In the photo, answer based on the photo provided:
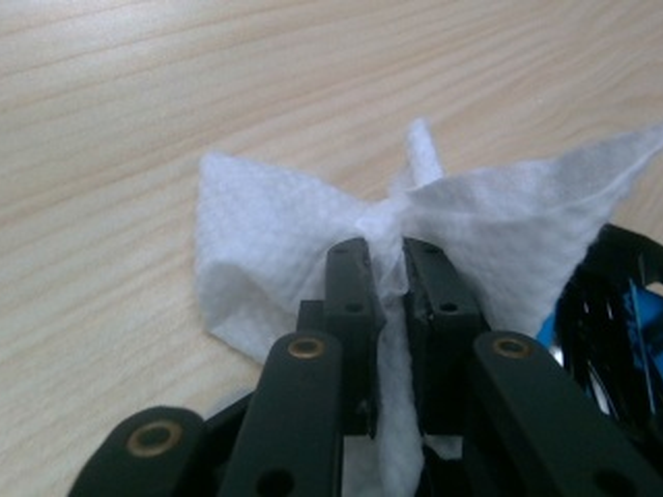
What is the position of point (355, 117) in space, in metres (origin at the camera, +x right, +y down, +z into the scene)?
(0.008, -0.041, 0.142)

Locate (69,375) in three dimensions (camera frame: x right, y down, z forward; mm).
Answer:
(-54, 26, 92)

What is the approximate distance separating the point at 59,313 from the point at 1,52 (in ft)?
0.243

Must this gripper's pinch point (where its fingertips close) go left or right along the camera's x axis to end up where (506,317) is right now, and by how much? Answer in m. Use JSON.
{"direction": "right", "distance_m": 0.019}

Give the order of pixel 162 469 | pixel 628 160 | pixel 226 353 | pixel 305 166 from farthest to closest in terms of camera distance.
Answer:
1. pixel 305 166
2. pixel 226 353
3. pixel 628 160
4. pixel 162 469

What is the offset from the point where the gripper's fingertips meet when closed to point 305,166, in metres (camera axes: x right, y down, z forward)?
(-0.019, -0.031, 0.016)

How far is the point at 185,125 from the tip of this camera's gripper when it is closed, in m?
0.067

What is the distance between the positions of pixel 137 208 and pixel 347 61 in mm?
85

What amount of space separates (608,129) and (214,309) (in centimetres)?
16.8

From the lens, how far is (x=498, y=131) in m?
0.157

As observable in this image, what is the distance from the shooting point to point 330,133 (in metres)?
0.136

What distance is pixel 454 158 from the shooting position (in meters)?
0.146

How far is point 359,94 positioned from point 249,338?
0.300ft

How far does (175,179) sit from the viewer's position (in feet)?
0.383

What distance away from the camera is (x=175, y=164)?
118 mm

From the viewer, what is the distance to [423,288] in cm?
7.8

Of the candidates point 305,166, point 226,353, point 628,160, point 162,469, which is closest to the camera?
point 162,469

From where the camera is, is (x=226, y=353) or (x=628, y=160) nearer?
(x=628, y=160)

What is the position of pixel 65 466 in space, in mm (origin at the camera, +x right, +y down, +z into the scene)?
(-51, 42, 86)

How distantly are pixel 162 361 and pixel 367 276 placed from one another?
50 millimetres

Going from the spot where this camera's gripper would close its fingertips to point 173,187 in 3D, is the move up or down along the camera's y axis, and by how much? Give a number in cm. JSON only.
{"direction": "up", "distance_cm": 2.3}

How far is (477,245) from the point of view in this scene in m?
0.083

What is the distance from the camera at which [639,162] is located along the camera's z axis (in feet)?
0.247

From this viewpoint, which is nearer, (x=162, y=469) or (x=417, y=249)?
(x=162, y=469)

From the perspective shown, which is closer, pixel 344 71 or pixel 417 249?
pixel 417 249

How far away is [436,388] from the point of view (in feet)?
0.239

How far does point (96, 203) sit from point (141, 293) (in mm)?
25
